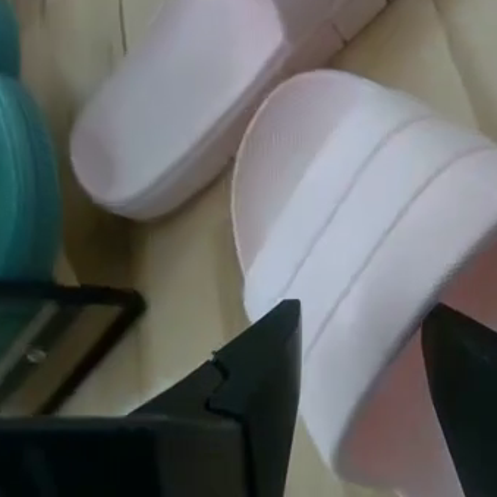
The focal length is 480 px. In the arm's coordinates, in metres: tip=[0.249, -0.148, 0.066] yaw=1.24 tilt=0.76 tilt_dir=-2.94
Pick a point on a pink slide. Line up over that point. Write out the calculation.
Pink slide: at (398, 219)
Going straight down, the gripper lands at: (363, 320)
Error right in the picture ≈ 0.010 m
Error up in the picture ≈ 0.023 m
Picture right, in the arm's axes = (cos(yaw), sin(yaw)) = (cos(1.24), sin(1.24)) = (0.325, 0.946)
Picture up, in the arm's axes = (-sin(yaw), cos(yaw)) = (-0.946, 0.325)
Move = error right × picture right + error up × picture up = 0.010 × (0.325, 0.946) + 0.023 × (-0.946, 0.325) = (-0.019, 0.017) m
Goal = tip + move = (0.249, -0.148) + (-0.019, 0.017) = (0.230, -0.131) m
Length of the move = √((-0.019)² + 0.017²) = 0.025 m
Lined up already (within 0.02 m)? 0.025 ≥ 0.02, so no
